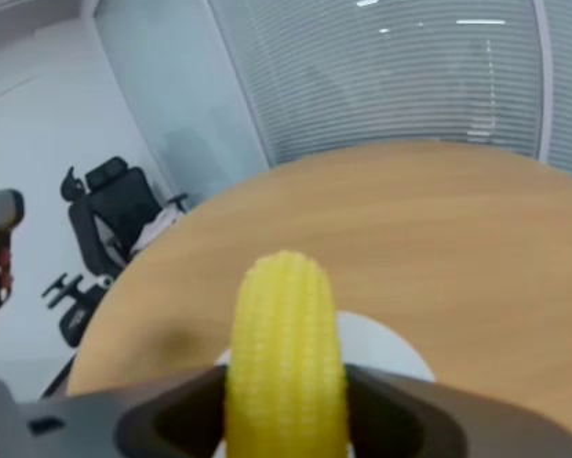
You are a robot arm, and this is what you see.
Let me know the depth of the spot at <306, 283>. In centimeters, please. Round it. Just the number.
9
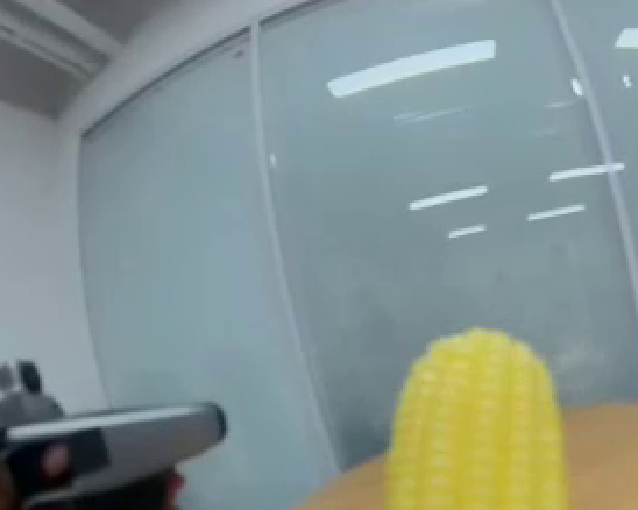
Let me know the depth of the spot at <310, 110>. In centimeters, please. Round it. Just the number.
130
